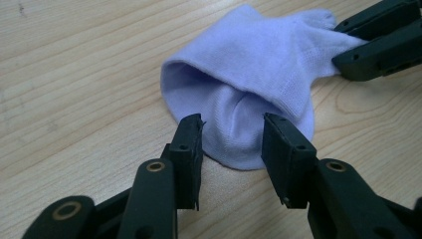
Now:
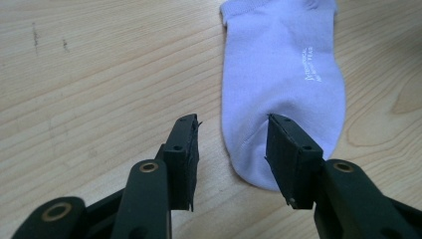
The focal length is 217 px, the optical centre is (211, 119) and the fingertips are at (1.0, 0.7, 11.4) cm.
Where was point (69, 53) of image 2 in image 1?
[26, 18]
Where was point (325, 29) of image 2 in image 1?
out of view
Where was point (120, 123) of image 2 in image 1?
[85, 94]
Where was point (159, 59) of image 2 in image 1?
[130, 24]
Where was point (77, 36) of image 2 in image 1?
[36, 0]
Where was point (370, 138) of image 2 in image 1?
[361, 105]
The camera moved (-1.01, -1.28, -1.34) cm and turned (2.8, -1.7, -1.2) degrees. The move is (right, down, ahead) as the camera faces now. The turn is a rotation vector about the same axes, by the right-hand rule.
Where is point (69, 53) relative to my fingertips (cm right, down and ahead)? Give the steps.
Match in image 1: (26, 18)
Lens distortion: small
Corrected for the turn = (26, 18) rotated by (-2.8, 1.7, 1.2) degrees = (42, 29)
Disparity in x = 42 - 69 = -27 px
Pixels from centre = 42 - 211 = -169 px
Depth = (focal length * move right - pixels from centre * move ahead) / disparity = (217 * (-1.01) - (-169) * (-1.34)) / (-27) = (-219.17 - 226.46) / (-27) = -445.63 / (-27) = 16.5 cm
Right of the camera = (x - centre x) * depth / focal length = (69 - 211) * 16.5 / 217 = -10.8 cm
Down from the camera = (y - centre y) * depth / focal length = (53 - 119) * 16.5 / 217 = -5.0 cm
Offset = (right, down, depth) - fingertips = (-10.8, -5.0, 16.5) - (1.0, 0.7, 11.4) = (-11.8, -5.7, 5.1) cm
Between the fingers? no
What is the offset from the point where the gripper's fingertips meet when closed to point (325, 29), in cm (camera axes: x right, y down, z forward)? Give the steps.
Match in image 1: out of view, so can't triangulate
Estimated depth ~ 16.7 cm
Right of the camera = (x - centre x) * depth / focal length = (325 - 211) * 16.7 / 217 = 8.8 cm
Down from the camera = (y - centre y) * depth / focal length = (29 - 119) * 16.7 / 217 = -6.9 cm
Offset = (right, down, depth) - fingertips = (8.8, -6.9, 16.7) - (1.0, 0.7, 11.4) = (7.8, -7.6, 5.3) cm
Between the fingers? no
